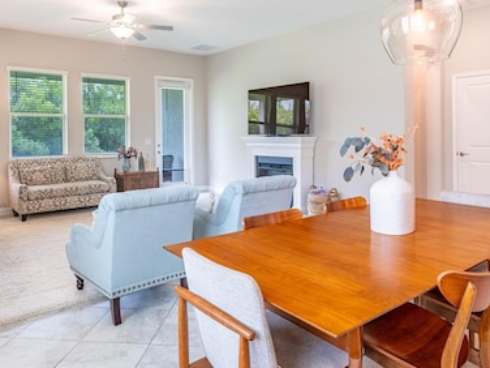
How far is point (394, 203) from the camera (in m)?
1.950
